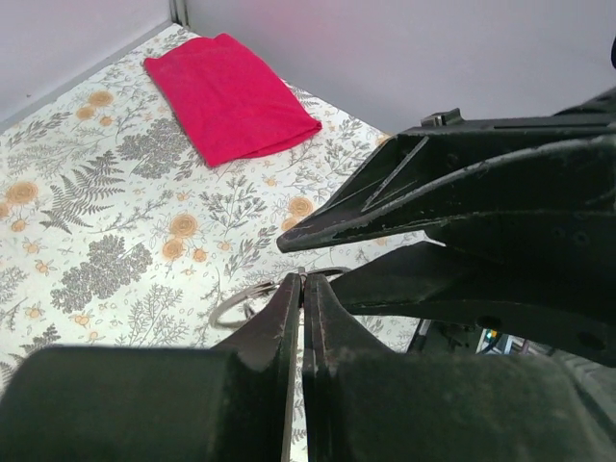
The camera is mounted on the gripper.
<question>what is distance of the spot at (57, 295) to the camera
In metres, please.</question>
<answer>0.475</answer>
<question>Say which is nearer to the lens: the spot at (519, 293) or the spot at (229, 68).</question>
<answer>spot at (519, 293)</answer>
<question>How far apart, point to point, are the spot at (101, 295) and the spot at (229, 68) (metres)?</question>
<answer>0.463</answer>
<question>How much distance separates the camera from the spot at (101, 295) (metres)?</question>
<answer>0.484</answer>
